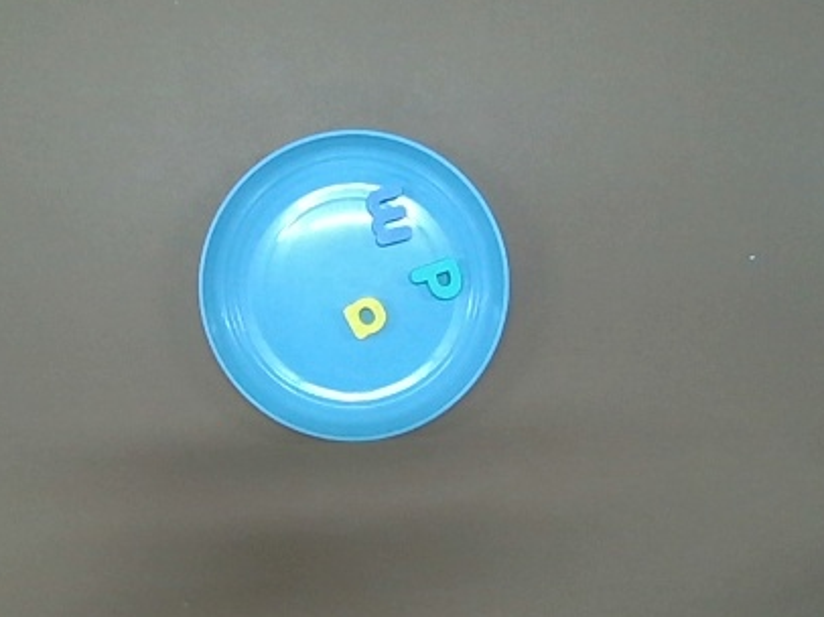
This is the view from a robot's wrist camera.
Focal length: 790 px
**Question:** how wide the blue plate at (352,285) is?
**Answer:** roughly 7.7 inches

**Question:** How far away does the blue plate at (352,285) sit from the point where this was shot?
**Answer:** roughly 20.4 inches

